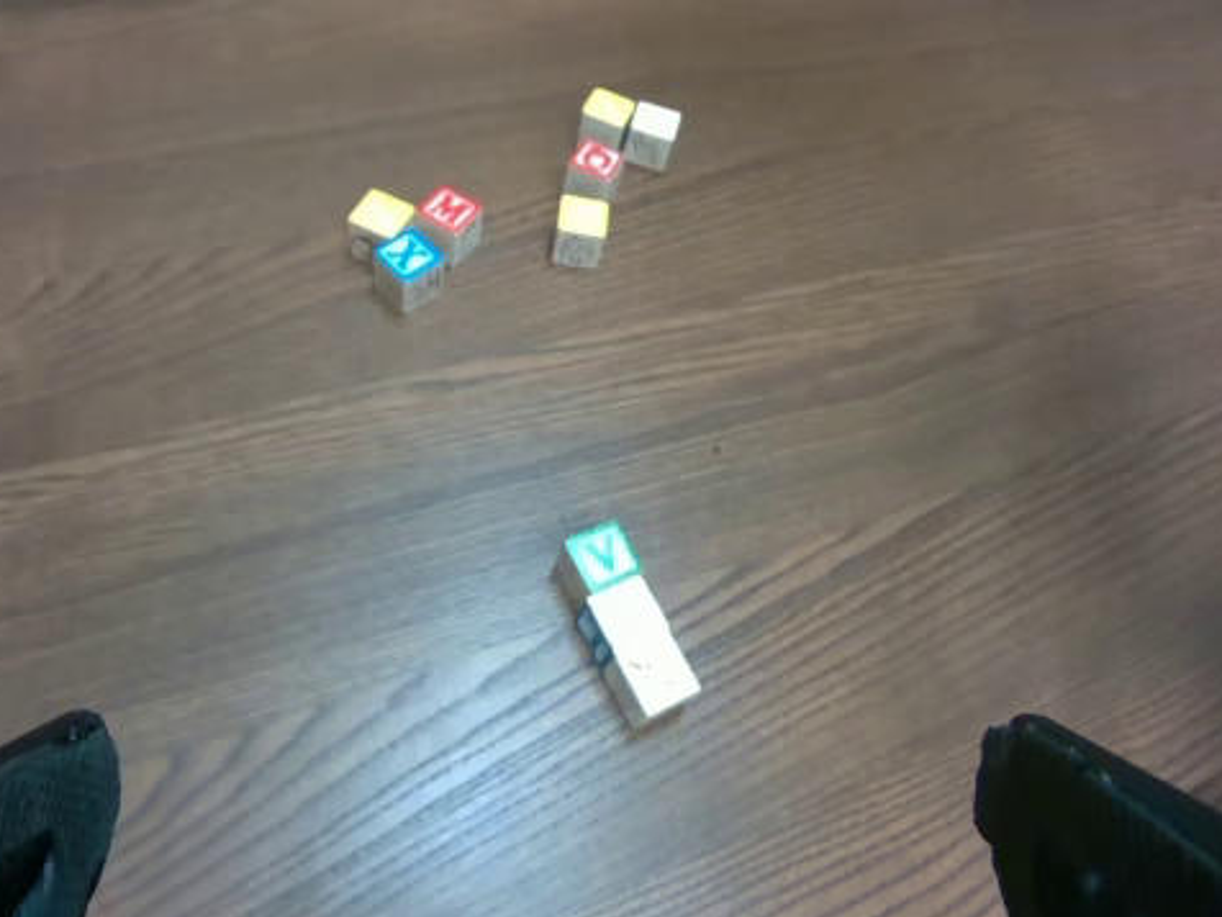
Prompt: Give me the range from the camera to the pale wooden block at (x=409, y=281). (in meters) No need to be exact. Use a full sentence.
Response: The pale wooden block at (x=409, y=281) is at a depth of 0.47 m.

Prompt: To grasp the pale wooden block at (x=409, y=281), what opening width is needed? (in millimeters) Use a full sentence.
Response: The pale wooden block at (x=409, y=281) is approximately 44 mm in width.

